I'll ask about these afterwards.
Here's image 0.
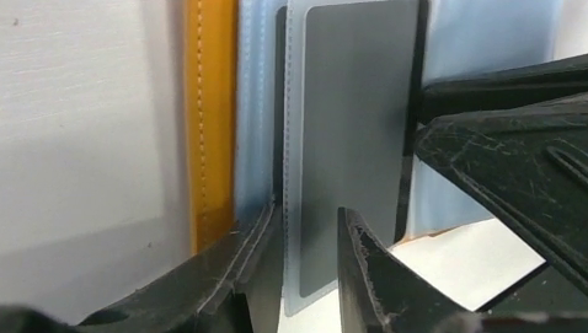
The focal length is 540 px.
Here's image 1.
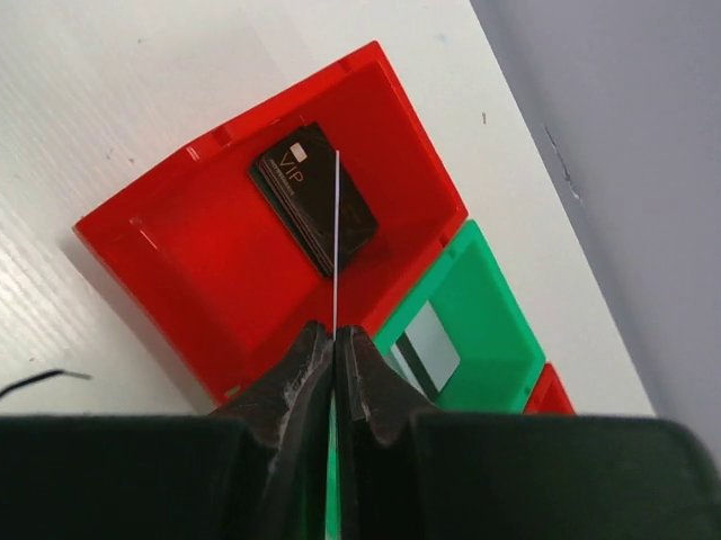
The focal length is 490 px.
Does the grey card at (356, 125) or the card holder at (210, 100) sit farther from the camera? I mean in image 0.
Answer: grey card
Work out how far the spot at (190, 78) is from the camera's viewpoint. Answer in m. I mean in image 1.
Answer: 0.278
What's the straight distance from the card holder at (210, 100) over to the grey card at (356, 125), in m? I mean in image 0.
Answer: 0.048
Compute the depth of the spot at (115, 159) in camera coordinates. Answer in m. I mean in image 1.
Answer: 0.244
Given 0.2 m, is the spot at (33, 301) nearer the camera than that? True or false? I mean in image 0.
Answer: True
